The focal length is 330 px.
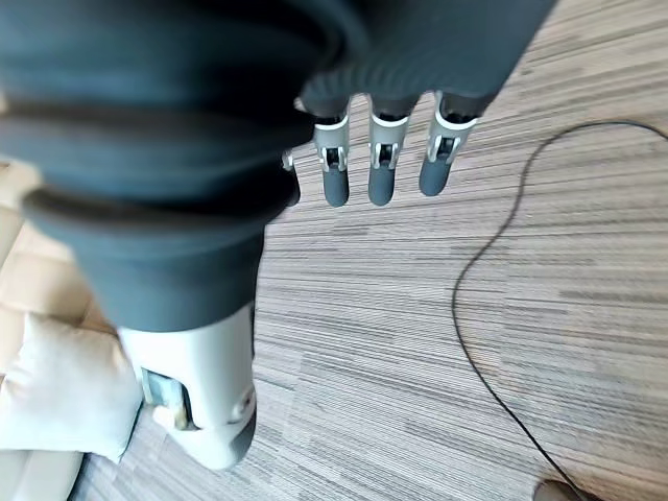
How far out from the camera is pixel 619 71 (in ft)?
2.01

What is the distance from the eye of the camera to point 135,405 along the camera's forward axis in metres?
1.10

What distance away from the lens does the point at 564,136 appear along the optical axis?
2.082ft

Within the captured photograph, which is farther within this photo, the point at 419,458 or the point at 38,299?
the point at 38,299

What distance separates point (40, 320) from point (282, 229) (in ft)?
2.69

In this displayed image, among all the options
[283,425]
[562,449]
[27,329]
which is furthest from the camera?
[27,329]

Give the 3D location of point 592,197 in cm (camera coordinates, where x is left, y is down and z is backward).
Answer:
(-47.8, -11.7, -57.7)

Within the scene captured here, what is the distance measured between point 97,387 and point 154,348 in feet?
4.10

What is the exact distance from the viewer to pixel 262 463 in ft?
2.57

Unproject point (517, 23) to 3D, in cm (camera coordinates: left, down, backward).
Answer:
(-3.7, -4.5, -6.2)

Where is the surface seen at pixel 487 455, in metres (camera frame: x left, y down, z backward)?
(-0.279, 0.315, -0.545)

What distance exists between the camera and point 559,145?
2.079 feet

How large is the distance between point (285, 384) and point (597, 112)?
33.98 inches

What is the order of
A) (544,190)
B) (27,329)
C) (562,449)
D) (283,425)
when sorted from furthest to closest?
(27,329)
(283,425)
(544,190)
(562,449)

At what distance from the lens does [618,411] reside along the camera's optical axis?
0.47 metres

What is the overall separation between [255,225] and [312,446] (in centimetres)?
78.5

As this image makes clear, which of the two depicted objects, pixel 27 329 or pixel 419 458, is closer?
pixel 419 458

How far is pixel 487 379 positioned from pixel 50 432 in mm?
1200

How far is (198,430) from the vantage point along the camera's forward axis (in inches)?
2.62

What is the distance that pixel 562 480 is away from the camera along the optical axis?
0.48 meters

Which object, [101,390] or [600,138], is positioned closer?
[600,138]

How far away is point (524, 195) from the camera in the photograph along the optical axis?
64.3 centimetres

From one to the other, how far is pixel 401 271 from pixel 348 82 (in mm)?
709
